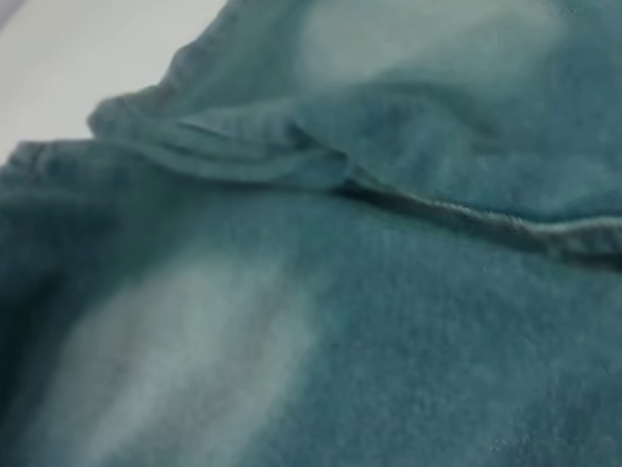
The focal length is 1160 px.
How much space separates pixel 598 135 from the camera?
34.1 cm

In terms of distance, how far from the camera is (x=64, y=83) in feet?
2.364

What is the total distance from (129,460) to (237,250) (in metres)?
0.090

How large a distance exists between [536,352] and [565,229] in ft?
0.109

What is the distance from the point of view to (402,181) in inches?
14.42

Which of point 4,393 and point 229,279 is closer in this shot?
point 229,279

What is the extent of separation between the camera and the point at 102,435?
1.411 feet

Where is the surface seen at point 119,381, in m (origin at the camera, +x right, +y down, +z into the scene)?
(-0.072, 0.056, 0.447)

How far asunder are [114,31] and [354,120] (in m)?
0.375

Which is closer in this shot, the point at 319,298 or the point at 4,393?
the point at 319,298

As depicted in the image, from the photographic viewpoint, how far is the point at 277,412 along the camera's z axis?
36.9 centimetres

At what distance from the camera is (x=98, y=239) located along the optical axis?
0.535 metres

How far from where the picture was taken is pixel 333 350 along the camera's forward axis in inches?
14.53

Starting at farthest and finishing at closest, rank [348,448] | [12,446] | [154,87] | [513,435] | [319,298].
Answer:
[154,87] → [12,446] → [319,298] → [348,448] → [513,435]

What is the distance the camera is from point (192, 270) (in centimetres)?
46.2

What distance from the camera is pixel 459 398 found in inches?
12.48

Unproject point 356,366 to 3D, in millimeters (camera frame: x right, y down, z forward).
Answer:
(14, 40, 356)

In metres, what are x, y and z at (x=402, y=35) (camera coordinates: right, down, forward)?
(0.037, -0.081, 0.469)

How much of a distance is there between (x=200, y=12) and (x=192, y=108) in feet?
0.364

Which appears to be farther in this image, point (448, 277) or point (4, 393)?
point (4, 393)

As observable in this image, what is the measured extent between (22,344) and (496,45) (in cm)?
24.9

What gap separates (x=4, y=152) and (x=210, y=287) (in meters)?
0.307

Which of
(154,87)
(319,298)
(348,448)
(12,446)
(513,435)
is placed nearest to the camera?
(513,435)
